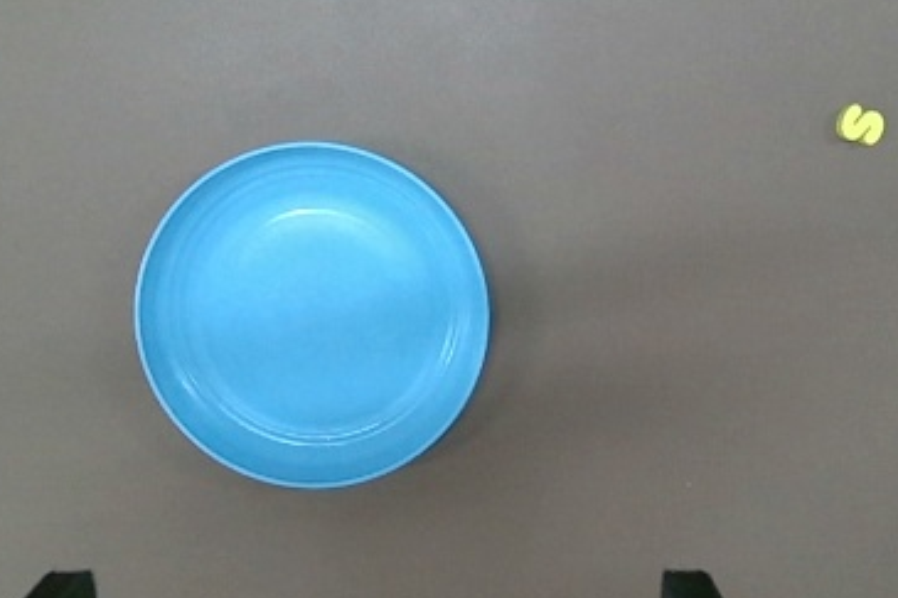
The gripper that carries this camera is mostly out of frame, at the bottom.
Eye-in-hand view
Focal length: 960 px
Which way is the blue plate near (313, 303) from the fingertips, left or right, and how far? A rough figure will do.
Left: 6 centimetres.
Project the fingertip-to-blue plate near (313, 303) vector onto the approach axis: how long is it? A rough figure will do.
Around 39 centimetres.
